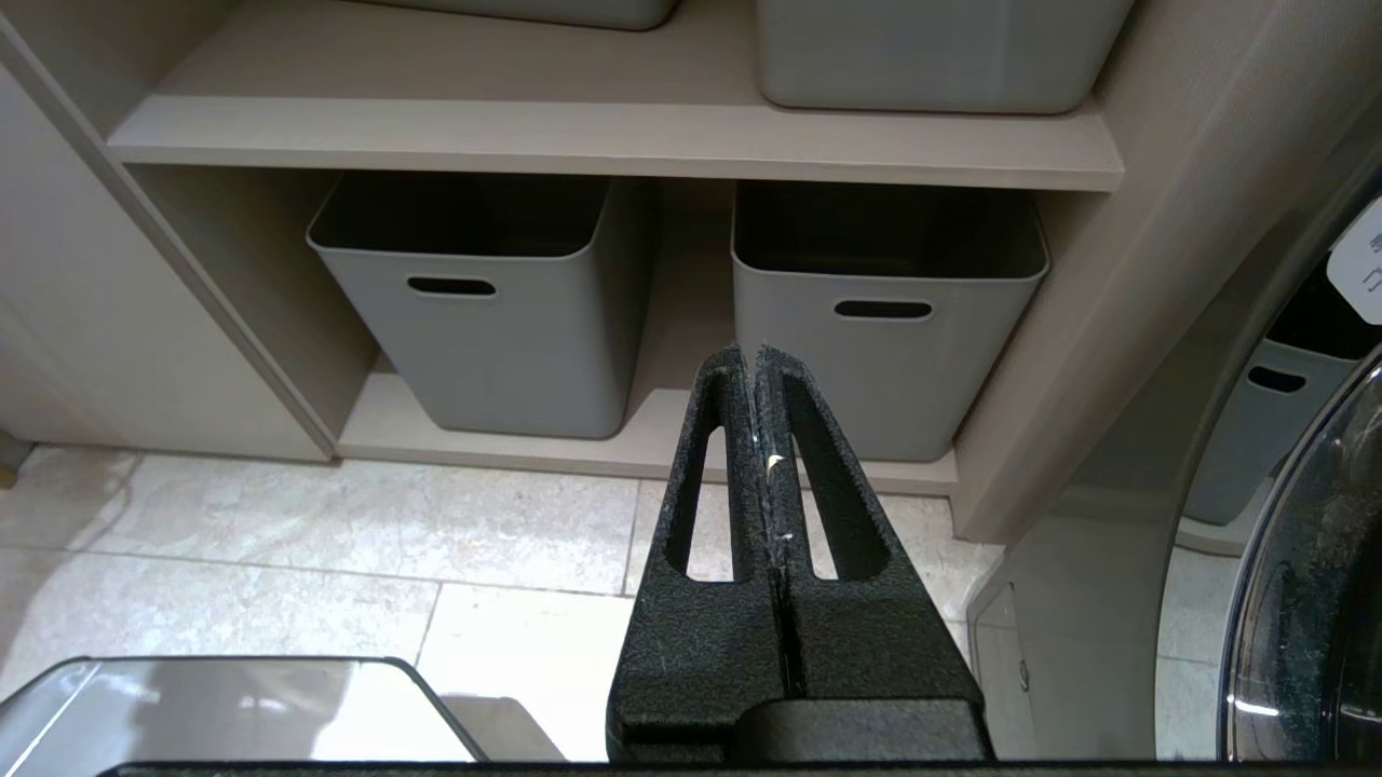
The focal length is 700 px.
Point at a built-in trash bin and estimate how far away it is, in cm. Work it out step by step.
Position in the image: (913, 332)
Edges: (735, 316), (1012, 327)
Size in pixels = √((1012 − 735)² + (327 − 316)²) = 277 px
True size ≈ 23.1 cm
Depth = focal length × true size ÷ size in pixels = 700 × 23.1 ÷ 277 = 58.4 cm
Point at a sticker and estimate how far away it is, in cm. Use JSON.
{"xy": [1351, 251], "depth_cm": 26.7}
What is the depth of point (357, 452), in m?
0.833
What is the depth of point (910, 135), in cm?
47.9
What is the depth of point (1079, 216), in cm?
50.3
